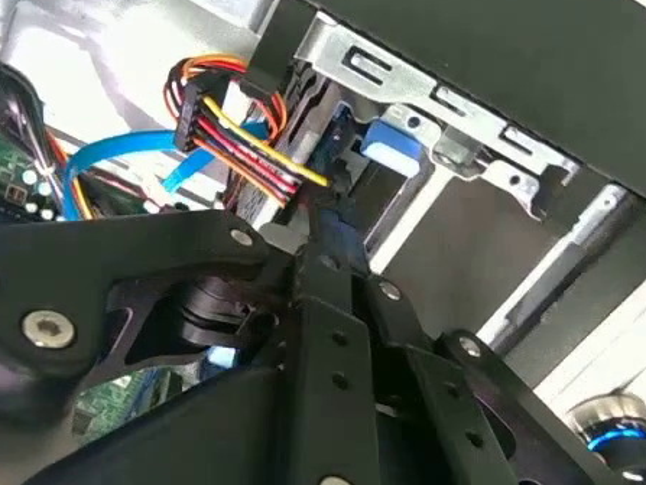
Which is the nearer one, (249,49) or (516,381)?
(516,381)

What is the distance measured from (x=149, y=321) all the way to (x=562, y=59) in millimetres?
102

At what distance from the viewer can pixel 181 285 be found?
0.104 metres

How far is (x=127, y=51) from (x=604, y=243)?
23.5 cm

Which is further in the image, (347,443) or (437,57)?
(437,57)

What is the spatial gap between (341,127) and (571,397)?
348 mm

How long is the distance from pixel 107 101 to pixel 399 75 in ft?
0.701

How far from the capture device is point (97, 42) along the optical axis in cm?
28.0

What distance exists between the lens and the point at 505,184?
0.158m

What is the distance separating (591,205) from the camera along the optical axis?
154mm

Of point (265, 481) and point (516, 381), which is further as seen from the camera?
point (516, 381)

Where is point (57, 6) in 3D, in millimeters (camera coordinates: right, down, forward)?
(-129, -115, 271)

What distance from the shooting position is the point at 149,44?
0.927 feet

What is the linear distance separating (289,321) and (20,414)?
43mm

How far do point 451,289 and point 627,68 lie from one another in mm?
124

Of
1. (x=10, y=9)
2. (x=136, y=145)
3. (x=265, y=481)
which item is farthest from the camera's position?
(x=10, y=9)

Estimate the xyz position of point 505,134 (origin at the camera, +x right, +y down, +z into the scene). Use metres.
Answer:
(0.043, -0.025, 0.139)

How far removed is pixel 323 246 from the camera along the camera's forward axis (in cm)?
13.1

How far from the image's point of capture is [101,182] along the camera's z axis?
29.7cm

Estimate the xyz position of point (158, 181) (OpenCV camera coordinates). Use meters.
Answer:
(-0.090, -0.033, 0.307)

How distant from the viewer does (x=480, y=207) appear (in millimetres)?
253

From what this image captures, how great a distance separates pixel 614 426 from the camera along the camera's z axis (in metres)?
0.423

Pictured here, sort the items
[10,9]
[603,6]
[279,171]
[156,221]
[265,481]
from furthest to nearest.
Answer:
[10,9]
[279,171]
[603,6]
[156,221]
[265,481]
